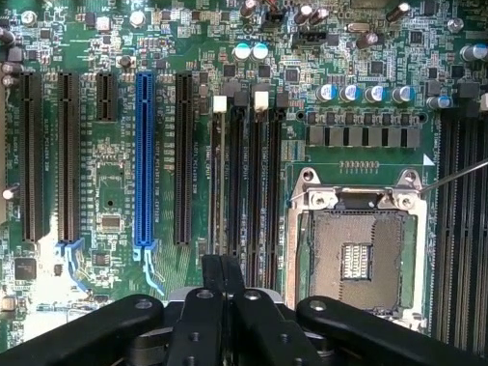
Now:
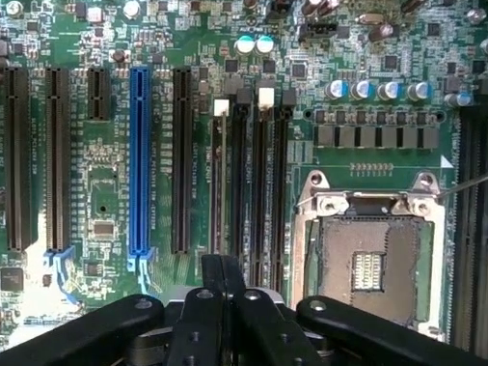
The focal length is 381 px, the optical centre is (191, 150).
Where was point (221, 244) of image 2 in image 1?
[220, 237]
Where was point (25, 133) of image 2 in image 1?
[38, 133]
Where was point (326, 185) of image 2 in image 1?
[317, 181]
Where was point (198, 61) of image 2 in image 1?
[198, 66]
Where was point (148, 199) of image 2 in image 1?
[152, 194]
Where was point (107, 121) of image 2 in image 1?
[114, 121]
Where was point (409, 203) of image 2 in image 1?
[394, 198]
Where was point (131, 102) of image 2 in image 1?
[137, 104]
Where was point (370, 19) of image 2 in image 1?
[357, 28]
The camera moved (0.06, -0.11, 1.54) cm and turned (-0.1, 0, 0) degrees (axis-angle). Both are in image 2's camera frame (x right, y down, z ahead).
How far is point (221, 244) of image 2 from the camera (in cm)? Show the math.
Same point in image 1: (220, 237)
Lens distortion: small
Without the rotation = (220, 237) rotated by (0.1, 0, 0) degrees = (220, 236)
Shift in y = 236 - 244 = -8 px, too small to triangulate
Depth by eye ~ 19.1 cm
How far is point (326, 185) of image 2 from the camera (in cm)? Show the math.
Same point in image 1: (317, 181)
Lens distortion: small
Without the rotation = (317, 181) rotated by (0.1, 0, 0) degrees = (317, 180)
Shift in x = 317 - 326 = -9 px, too small to triangulate
Depth by eye ~ 19.1 cm
